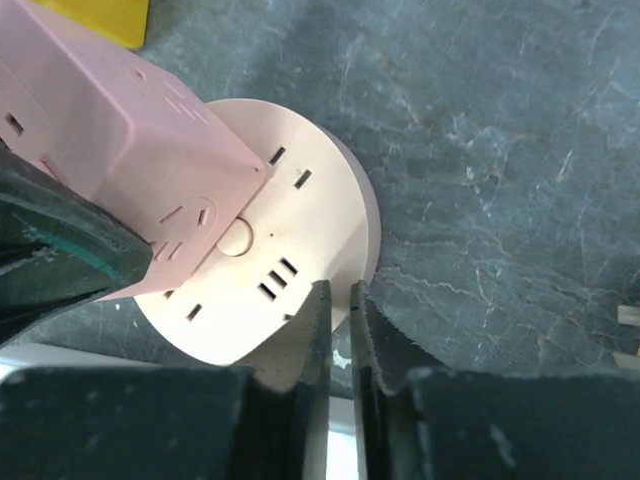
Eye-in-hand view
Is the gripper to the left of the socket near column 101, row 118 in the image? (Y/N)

N.

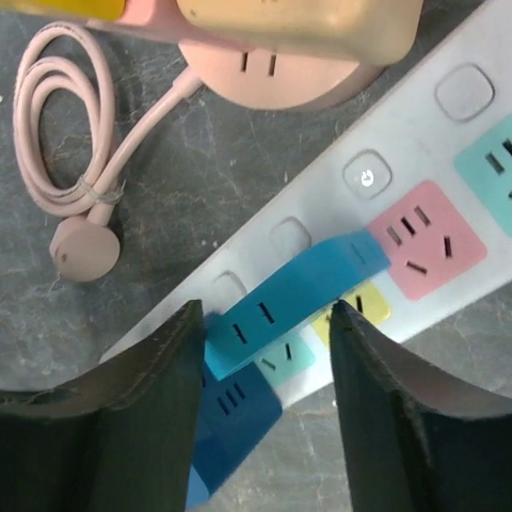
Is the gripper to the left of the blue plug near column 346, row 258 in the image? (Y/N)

Y.

